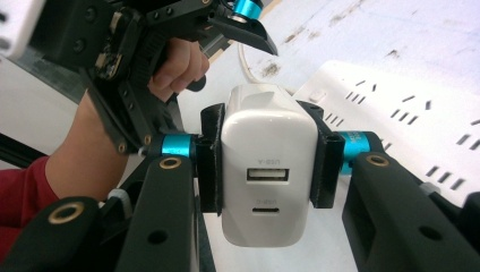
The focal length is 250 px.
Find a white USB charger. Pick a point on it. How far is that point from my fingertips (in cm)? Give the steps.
Where the fingertips would meet: at (259, 150), depth ≈ 11.2 cm
White USB charger: at (266, 164), depth ≈ 8.7 cm
Forward = object depth - fingertip depth = 8.7 - 11.2 = -2.5 cm
Right of the fingertips ≈ 0.1 cm
Down from the fingertips ≈ 0.4 cm
Distance = √(forward² + right² + down²) = √((-2.5)² + 0.1² + 0.4²) = 2.5 cm
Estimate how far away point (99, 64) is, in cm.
16.2
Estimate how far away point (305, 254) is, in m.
0.183
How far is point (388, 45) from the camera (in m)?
0.251
